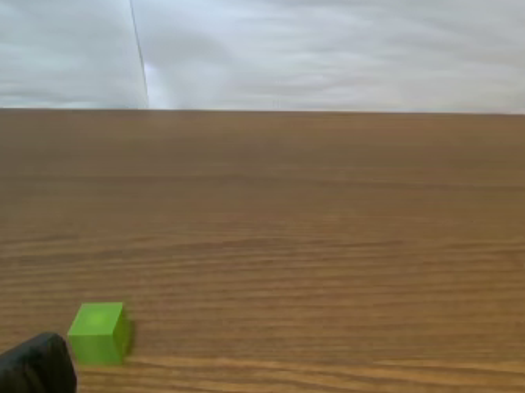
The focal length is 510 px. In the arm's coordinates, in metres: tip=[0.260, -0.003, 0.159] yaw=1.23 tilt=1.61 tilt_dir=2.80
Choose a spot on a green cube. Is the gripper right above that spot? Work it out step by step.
Green cube: at (101, 328)
Going straight down, the gripper lands: below the image
Gap right in the image ≈ -0.138 m
Gap up in the image ≈ 0.138 m
Image right, in the arm's axes = (cos(yaw), sin(yaw)) = (cos(1.23), sin(1.23)) = (0.334, 0.942)
Image up, in the arm's axes = (-sin(yaw), cos(yaw)) = (-0.942, 0.334)
Move = gap right · image right + gap up · image up = -0.138 · (0.334, 0.942) + 0.138 · (-0.942, 0.334) = (-0.176, -0.084) m
New position = tip + move = (0.260, -0.003) + (-0.176, -0.084) = (0.084, -0.087) m
Length of the move = √((-0.176)² + (-0.084)²) = 0.195 m
Lined up (within 0.02 m)? 0.195 ≥ 0.02, so no
